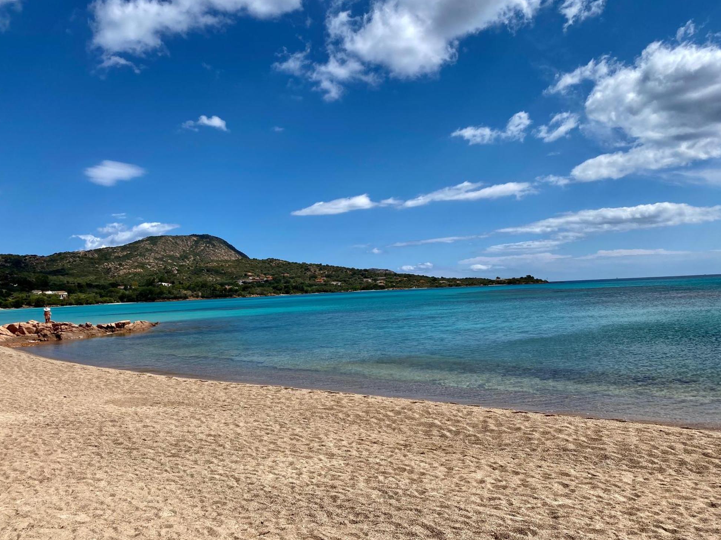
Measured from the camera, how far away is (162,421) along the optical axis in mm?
9786

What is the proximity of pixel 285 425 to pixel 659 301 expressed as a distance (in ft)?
205

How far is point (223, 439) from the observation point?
333 inches

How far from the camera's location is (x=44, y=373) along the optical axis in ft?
56.3

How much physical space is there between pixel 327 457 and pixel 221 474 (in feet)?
5.68

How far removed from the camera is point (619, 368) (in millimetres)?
15725

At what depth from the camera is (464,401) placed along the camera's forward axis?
11.9 m

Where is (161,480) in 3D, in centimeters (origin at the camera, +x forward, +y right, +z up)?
(640, -290, -307)

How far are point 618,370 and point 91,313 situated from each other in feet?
257

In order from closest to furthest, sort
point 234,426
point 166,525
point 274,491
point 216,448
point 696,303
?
point 166,525 → point 274,491 → point 216,448 → point 234,426 → point 696,303

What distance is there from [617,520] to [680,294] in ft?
266

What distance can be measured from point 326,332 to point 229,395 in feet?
69.8

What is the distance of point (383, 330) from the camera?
33251 mm

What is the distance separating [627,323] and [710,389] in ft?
69.0

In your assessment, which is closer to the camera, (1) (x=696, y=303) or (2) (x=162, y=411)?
(2) (x=162, y=411)

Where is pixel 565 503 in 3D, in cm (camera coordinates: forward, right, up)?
(555, 258, -294)

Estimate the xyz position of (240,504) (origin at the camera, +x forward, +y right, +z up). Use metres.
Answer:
(5.61, -1.53, -2.99)

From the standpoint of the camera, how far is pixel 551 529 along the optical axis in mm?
4829

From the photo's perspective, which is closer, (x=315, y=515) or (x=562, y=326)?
(x=315, y=515)

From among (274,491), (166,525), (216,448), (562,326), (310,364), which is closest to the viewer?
(166,525)

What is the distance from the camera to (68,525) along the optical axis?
5.00 m

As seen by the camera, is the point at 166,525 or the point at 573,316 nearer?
the point at 166,525

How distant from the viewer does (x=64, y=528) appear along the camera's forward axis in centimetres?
494
